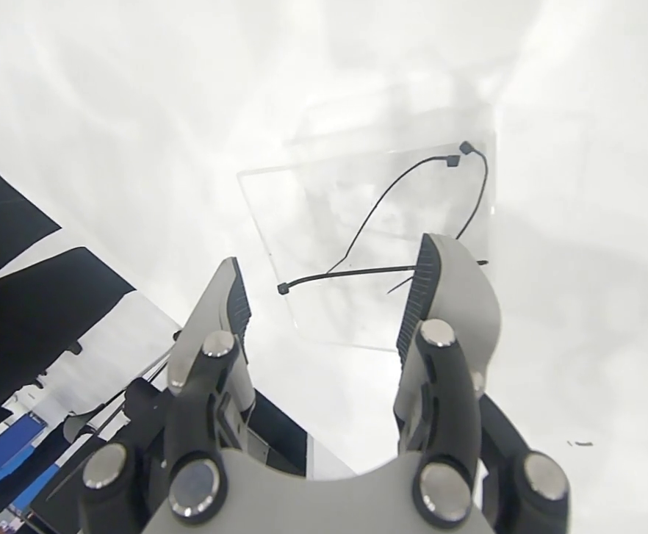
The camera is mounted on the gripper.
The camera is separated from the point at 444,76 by 0.119 meters.
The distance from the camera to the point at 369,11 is 0.117 meters.
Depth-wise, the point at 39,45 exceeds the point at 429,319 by 0.096 meters.
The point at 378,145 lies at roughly 0.142 meters from the camera.
